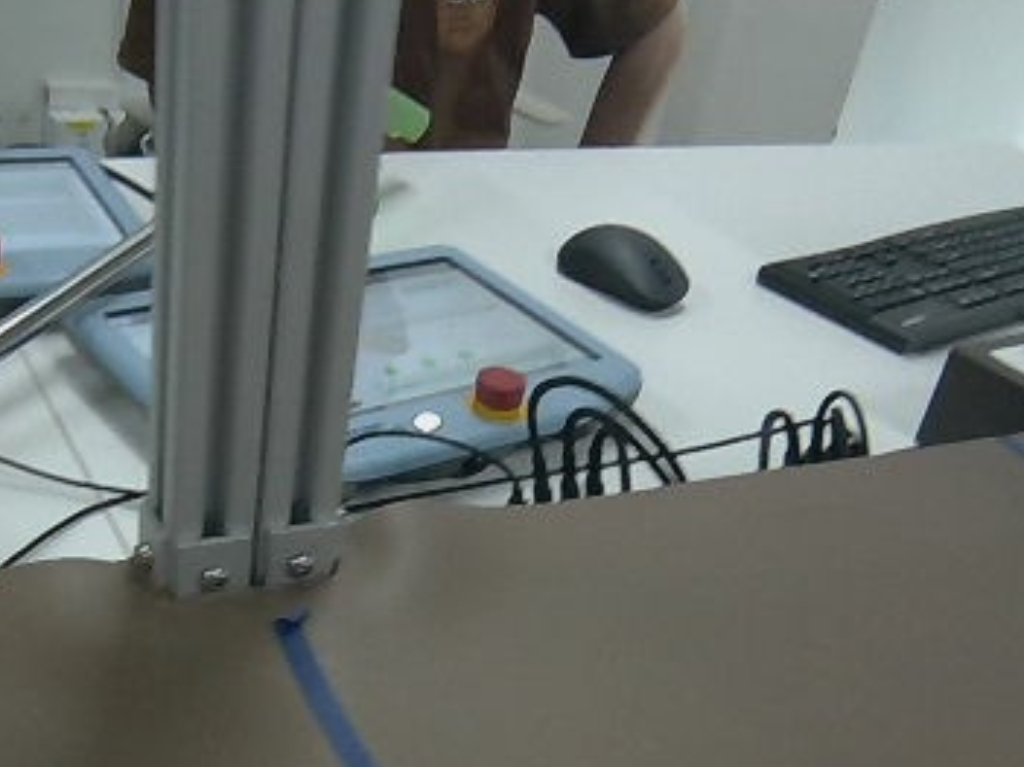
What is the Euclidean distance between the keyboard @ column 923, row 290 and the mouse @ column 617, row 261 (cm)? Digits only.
25.0

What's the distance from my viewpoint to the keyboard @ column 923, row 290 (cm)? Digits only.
103.6

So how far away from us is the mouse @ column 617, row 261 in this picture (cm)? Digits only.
97.9

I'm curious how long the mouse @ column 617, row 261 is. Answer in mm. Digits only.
94

